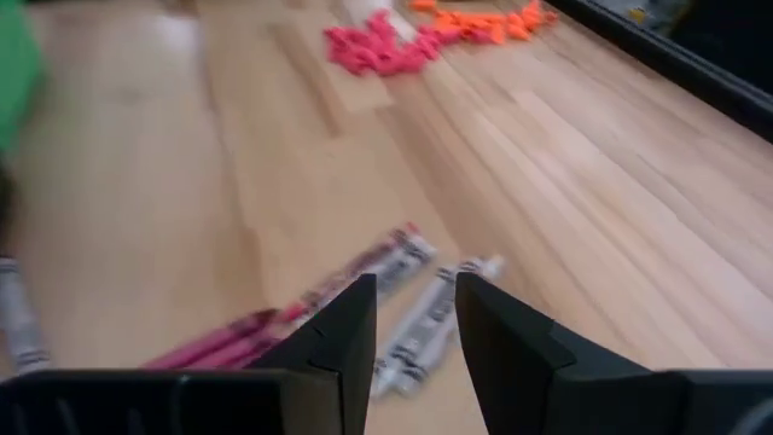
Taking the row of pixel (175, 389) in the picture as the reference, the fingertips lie above it.
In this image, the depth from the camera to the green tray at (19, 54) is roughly 0.28 m.
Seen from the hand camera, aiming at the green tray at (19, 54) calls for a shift up.
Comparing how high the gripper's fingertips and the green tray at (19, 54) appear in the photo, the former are lower.
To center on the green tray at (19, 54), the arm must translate left.
